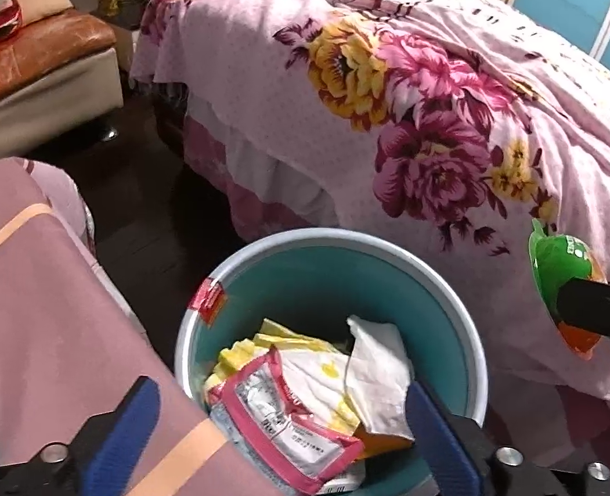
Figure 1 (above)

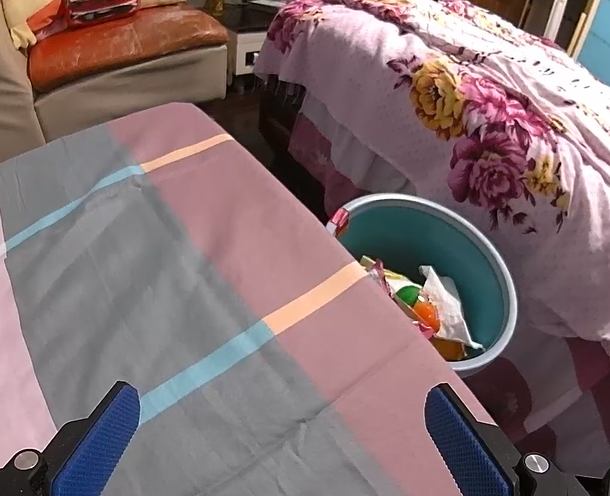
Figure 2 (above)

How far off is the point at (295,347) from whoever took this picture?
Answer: The estimated depth of the point at (295,347) from the camera is 22.7 centimeters.
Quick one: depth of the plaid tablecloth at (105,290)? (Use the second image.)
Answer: The distance from the camera to the plaid tablecloth at (105,290) is 23.2 centimeters.
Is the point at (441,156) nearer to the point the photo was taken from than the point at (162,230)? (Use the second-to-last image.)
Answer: yep
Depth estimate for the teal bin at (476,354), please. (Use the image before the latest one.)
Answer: Seen from the camera, the teal bin at (476,354) lies at a depth of 25.3 centimeters.
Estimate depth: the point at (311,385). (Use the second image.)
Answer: The distance from the camera to the point at (311,385) comes out to 21.2 centimeters.
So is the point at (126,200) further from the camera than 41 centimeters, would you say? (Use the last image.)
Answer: nope
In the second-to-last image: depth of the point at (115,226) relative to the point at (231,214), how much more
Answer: The camera's distance to the point at (115,226) is greater than its distance to the point at (231,214) by 27.2 centimeters.
